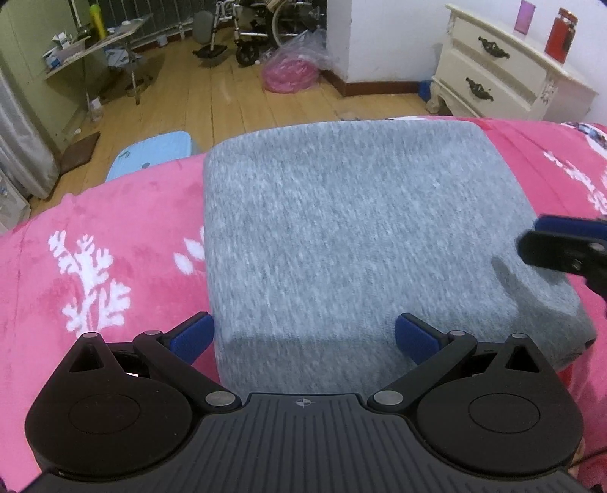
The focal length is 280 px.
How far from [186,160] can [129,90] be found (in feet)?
5.562

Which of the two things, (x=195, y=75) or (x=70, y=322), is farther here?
(x=195, y=75)

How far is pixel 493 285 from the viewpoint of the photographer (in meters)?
0.137

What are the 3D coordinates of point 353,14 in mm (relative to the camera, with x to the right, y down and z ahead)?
(190, -935, 818)

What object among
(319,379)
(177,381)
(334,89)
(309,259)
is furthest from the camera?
(334,89)

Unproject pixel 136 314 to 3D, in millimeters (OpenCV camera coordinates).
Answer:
(-118, 43, 173)

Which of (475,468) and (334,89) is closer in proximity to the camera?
(475,468)

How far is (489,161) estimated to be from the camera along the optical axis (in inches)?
6.94

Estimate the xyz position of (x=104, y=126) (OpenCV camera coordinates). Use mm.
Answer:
(-1085, -688, 1161)

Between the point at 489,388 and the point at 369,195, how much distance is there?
0.129 metres

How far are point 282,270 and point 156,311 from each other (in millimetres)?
98

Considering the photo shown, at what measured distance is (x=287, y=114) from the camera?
42.55 inches

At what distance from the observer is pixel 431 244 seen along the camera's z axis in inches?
5.87

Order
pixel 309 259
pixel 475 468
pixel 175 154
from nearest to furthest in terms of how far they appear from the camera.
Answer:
pixel 475 468 → pixel 309 259 → pixel 175 154

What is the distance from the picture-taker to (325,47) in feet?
3.675

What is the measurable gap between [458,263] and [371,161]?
0.266ft

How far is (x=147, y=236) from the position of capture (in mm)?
204

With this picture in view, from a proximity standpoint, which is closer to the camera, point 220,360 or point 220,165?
point 220,360

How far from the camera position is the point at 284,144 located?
0.170 metres

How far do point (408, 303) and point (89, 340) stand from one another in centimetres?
14.1

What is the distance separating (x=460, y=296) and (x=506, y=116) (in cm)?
95.2

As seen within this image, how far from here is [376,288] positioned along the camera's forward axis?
5.55 inches

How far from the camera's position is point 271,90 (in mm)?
1183
